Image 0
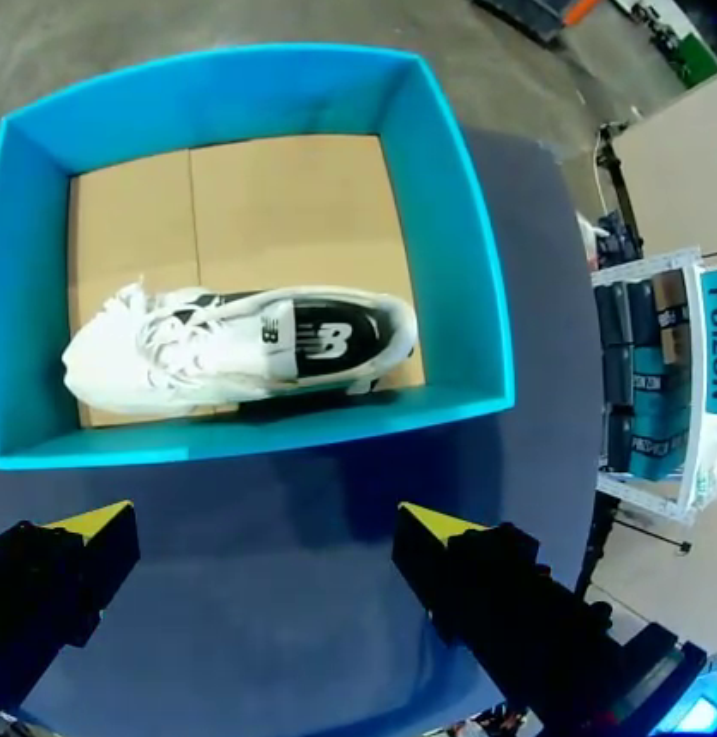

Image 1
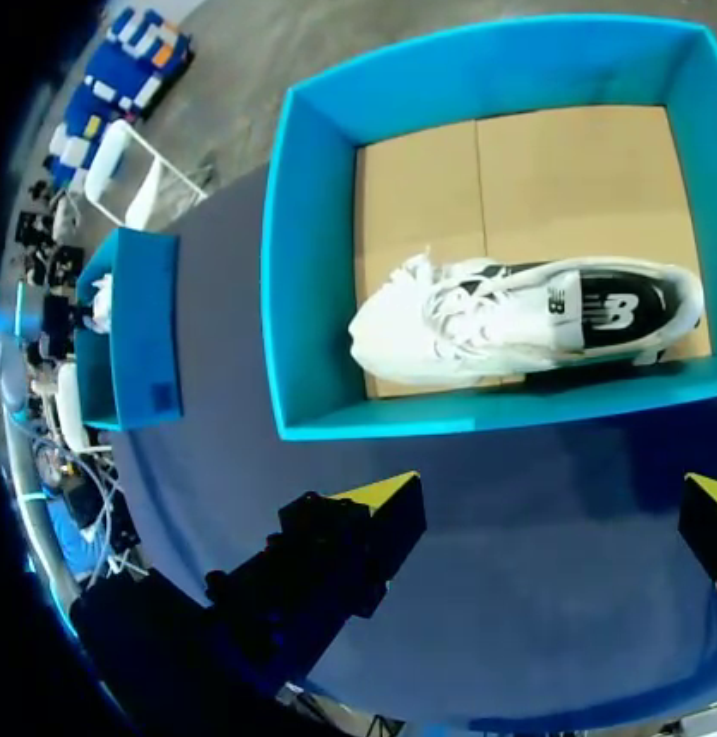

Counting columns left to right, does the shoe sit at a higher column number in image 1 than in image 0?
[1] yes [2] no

1

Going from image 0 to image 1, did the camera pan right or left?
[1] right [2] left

2

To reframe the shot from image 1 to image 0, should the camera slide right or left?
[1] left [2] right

2

